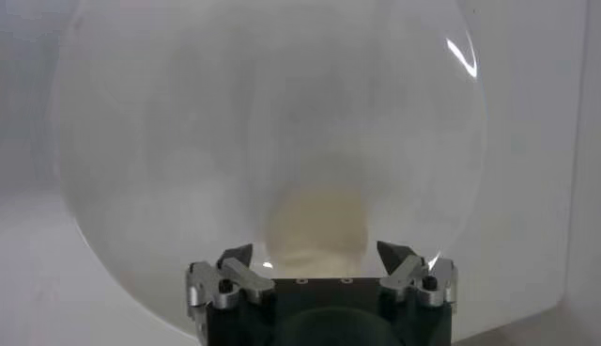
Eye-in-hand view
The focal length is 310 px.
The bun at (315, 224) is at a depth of ten inches.
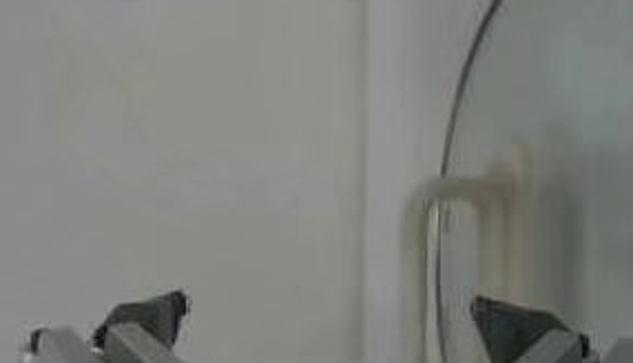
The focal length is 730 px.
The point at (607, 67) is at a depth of ten inches.
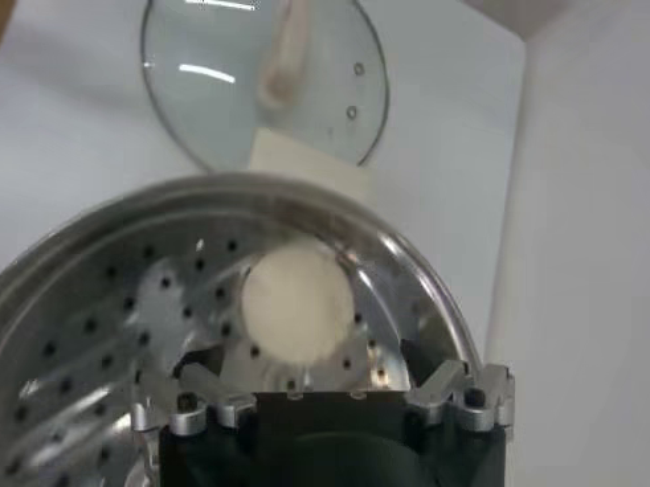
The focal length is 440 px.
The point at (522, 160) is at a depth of twenty-four inches.
